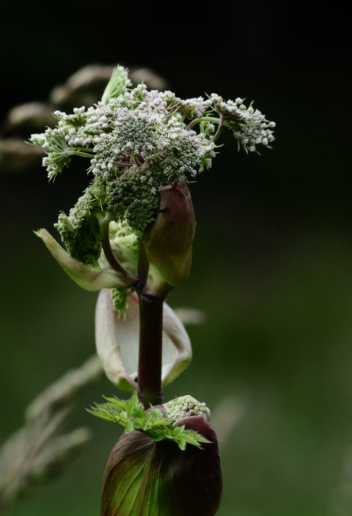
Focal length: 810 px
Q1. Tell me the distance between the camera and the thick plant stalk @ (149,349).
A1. 496mm

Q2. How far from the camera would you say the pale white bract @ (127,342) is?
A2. 549mm

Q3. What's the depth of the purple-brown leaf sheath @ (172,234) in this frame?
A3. 457mm

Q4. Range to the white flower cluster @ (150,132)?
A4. 442mm

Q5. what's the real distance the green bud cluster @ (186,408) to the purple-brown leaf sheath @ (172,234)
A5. 101mm

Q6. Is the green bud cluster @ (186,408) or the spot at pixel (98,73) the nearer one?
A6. the green bud cluster @ (186,408)

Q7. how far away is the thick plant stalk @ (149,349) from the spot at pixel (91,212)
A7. 92mm

